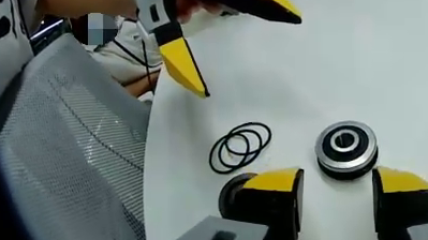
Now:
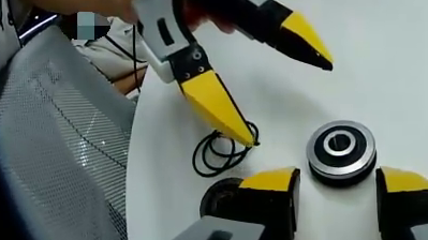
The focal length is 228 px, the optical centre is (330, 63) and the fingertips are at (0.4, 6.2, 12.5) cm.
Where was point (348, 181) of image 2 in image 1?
[353, 174]
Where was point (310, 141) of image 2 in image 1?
[318, 139]
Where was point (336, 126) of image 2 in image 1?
[341, 126]
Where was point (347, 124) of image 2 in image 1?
[351, 124]
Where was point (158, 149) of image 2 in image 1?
[174, 147]
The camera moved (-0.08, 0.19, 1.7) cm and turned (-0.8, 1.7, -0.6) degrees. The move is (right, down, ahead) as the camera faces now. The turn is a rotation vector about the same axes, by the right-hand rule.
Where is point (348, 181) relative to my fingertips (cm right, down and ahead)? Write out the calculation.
Same point in image 1: (353, 174)
Lens distortion: large, but it has little effect on this depth
Without the rotation = (353, 174) rotated by (0.8, -1.7, 0.6) degrees = (345, 170)
Parallax in y = 170 − 181 = -11 px
Pixels from centre = 170 − 63 = 107 px
Depth = (focal length × move down − pixels from centre × move ahead) ÷ parallax = (228 × 0.19 − 107 × 1.7) ÷ (-11) = (43.32 − 181.9) ÷ (-11) = -138.58 ÷ (-11) = 12.6 cm
Right of the camera ≈ 1.1 cm
Down from the camera ≈ 7.2 cm
From the fingertips = (right, down, depth) − fingertips = (1.1, 7.2, 12.6) − (0.4, 6.2, 12.5) = (0.7, 1.0, 0.1) cm
Is that point where the fingertips would close? maybe
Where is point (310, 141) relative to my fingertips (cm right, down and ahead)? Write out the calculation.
Same point in image 1: (318, 139)
Lens distortion: small
Without the rotation = (318, 139) rotated by (0.8, -1.7, 0.6) degrees = (310, 135)
Parallax in y = 135 − 141 = -6 px, too small to triangulate
Depth ≈ 13.6 cm
Right of the camera ≈ -1.3 cm
Down from the camera ≈ 4.9 cm
From the fingertips = (right, down, depth) − fingertips = (-1.3, 4.9, 13.6) − (0.4, 6.2, 12.5) = (-1.7, -1.3, 1.1) cm
Is that point where the fingertips would close? maybe
